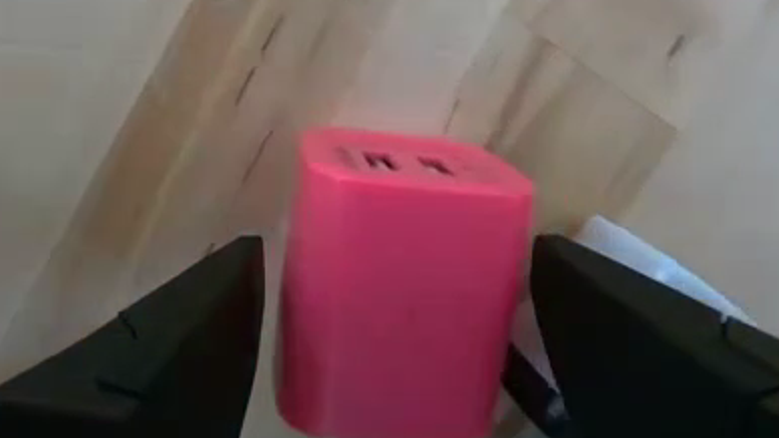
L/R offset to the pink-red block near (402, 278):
left by 0.2 cm
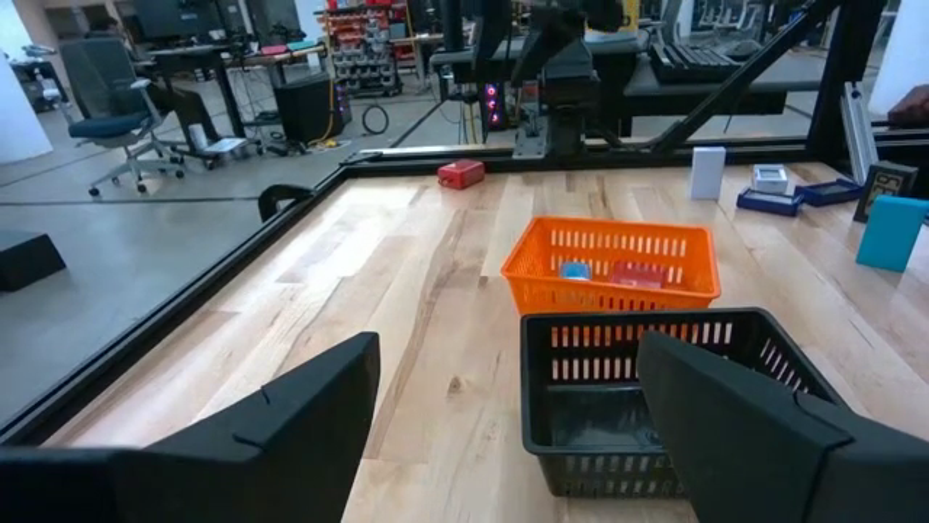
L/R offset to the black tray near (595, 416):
right by 7.1 cm
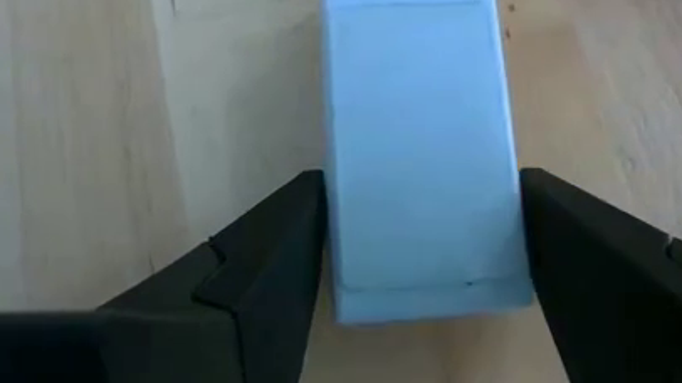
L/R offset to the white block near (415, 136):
left by 0.4 cm
